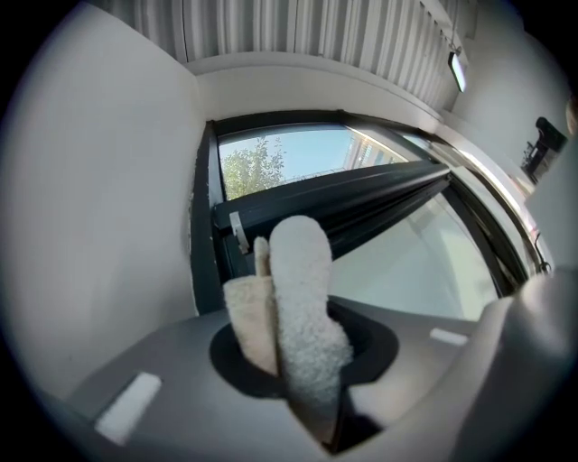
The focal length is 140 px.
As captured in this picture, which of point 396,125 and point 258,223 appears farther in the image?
point 396,125

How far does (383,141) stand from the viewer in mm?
651

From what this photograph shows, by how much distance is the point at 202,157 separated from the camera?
287 millimetres

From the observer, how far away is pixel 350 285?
0.23 metres

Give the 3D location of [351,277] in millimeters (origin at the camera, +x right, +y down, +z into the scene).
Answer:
(110, 92, 238)

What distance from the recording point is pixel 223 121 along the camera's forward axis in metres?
0.60

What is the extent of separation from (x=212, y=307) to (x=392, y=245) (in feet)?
1.18

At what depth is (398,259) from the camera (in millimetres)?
263

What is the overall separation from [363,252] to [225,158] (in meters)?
0.62

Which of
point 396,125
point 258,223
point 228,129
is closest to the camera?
point 258,223

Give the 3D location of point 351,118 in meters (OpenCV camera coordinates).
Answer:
(0.411, -0.780, 0.764)

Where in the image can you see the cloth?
(302,306)

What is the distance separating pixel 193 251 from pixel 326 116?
1.15 m

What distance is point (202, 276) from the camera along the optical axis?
0.424 ft

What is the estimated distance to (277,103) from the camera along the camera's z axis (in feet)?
2.22

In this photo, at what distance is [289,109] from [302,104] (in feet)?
0.33

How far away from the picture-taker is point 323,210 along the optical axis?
183 mm

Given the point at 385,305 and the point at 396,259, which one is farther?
the point at 396,259
